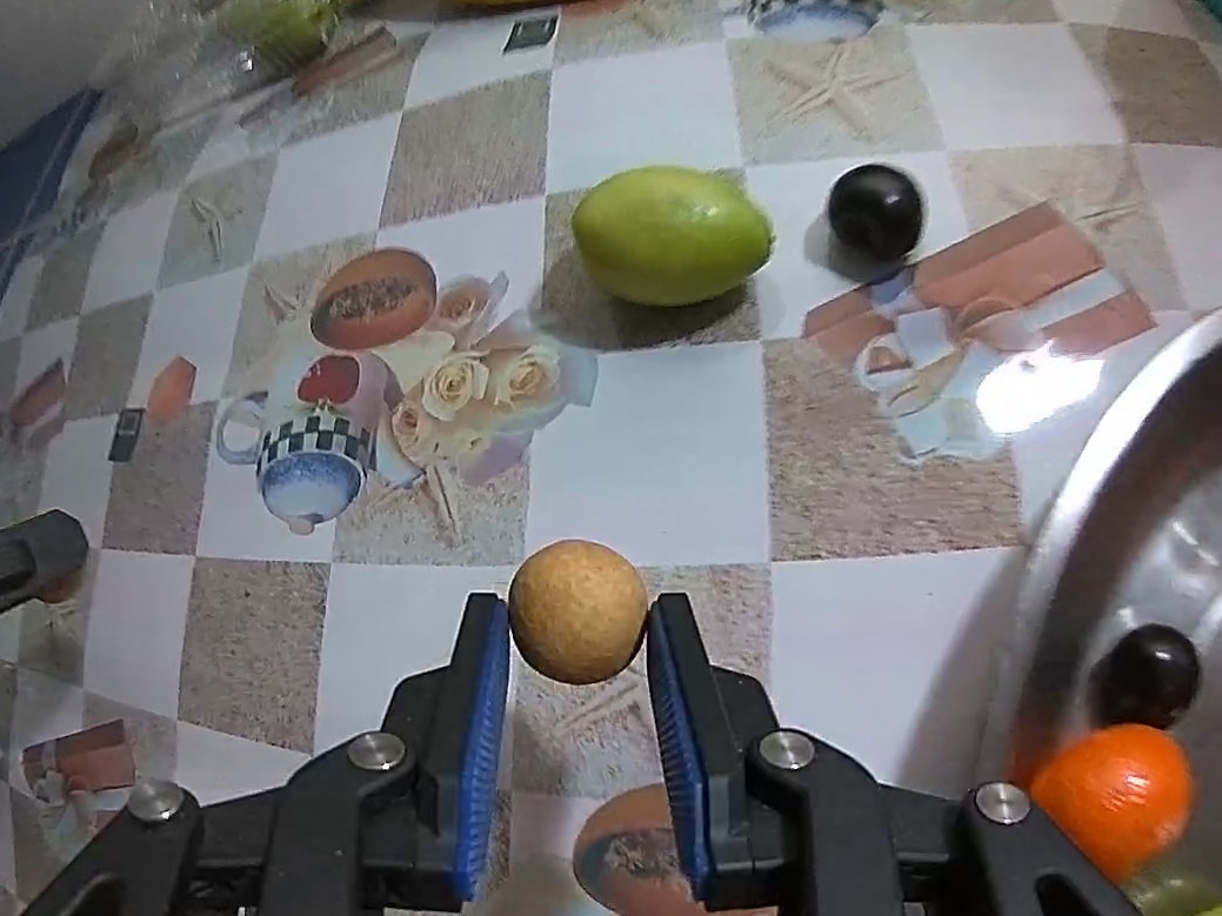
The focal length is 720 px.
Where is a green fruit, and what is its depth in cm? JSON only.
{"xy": [661, 235], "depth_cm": 18.1}
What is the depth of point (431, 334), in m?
0.235
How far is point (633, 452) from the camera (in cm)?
19.8
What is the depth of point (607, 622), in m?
0.118
